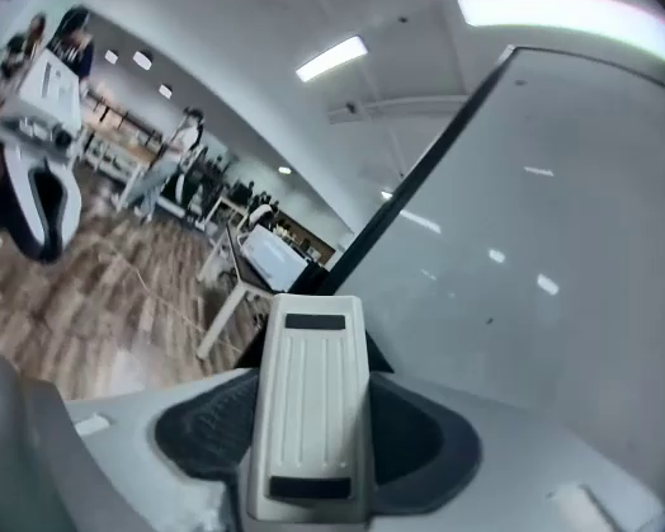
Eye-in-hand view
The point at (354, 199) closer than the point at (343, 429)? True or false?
False
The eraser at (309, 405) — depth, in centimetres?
7.2 centimetres
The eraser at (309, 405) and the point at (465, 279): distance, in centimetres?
12.4 centimetres
